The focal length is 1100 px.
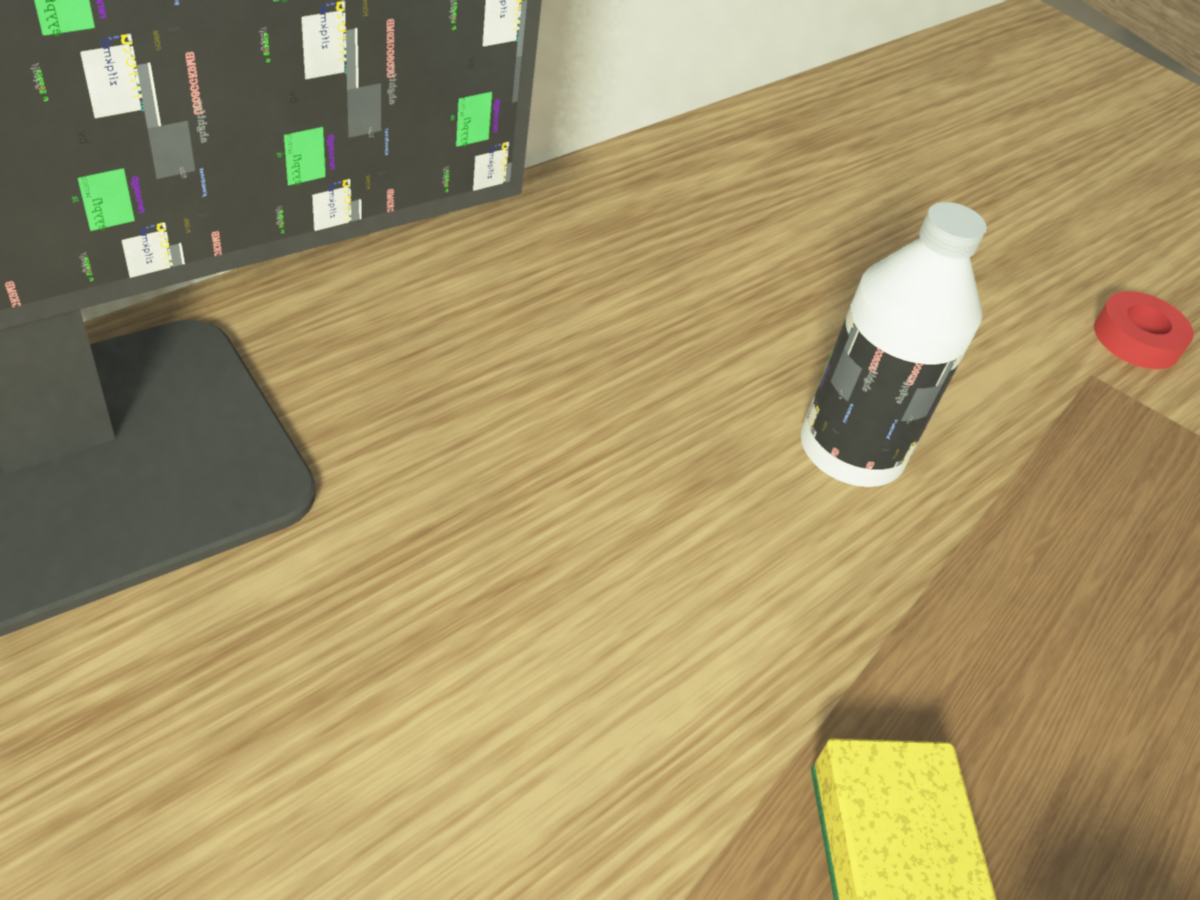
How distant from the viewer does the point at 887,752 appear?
50.3 cm

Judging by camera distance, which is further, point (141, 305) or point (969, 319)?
point (141, 305)

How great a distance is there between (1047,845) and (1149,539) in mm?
229

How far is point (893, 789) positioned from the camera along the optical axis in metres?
0.491

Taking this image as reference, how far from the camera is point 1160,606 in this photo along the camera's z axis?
62.6 cm

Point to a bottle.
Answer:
(897,352)

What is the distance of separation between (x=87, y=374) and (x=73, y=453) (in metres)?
0.053

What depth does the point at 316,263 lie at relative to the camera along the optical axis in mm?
724

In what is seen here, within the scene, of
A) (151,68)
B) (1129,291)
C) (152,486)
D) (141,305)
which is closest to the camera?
(151,68)

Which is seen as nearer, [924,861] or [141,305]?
[924,861]

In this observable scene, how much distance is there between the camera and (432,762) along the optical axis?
1.648 ft

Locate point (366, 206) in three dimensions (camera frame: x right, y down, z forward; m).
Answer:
(-0.120, -0.125, 0.565)

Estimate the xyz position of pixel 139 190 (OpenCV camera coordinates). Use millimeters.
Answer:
(-204, -115, 487)

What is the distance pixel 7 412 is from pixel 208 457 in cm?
9.8

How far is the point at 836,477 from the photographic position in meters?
0.658

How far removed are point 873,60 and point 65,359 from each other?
78.5 cm

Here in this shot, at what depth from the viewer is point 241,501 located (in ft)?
1.882

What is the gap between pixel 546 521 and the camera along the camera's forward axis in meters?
0.606
